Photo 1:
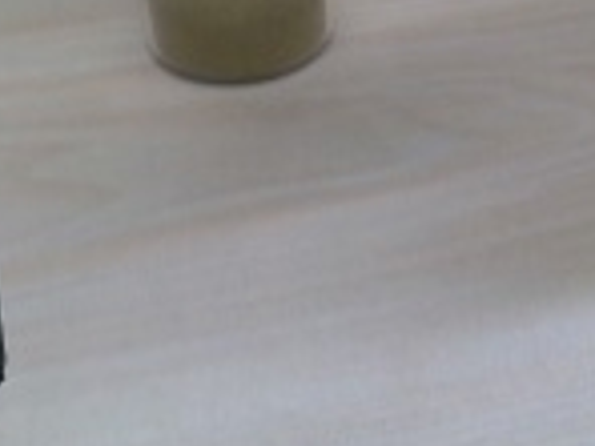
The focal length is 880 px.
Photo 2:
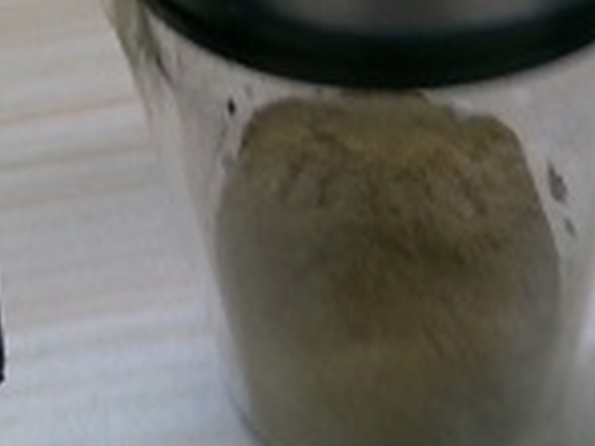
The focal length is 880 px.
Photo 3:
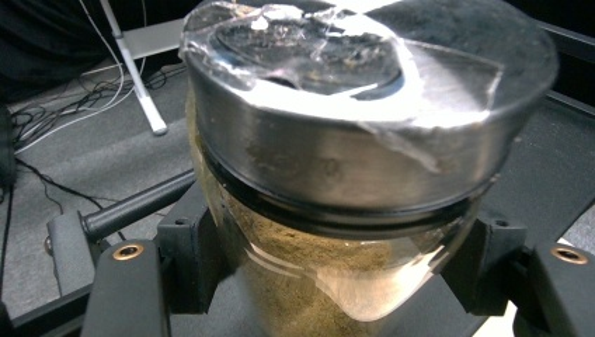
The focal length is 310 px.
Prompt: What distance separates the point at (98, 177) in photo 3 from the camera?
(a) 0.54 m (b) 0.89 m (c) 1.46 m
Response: (c)

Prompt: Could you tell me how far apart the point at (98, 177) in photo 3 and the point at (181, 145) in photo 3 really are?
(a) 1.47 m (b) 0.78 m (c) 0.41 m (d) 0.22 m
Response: (c)

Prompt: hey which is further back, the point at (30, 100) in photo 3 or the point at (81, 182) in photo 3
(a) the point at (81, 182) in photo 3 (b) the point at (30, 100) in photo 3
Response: (b)

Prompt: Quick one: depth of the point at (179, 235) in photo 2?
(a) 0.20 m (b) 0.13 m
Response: (a)

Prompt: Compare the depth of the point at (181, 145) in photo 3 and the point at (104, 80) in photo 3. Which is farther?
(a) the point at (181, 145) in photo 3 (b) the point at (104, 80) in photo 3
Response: (b)

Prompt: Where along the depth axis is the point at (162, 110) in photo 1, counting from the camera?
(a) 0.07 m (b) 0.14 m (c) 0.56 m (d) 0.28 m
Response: (d)

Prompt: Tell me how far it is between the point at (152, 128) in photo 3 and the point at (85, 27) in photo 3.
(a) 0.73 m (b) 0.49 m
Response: (a)

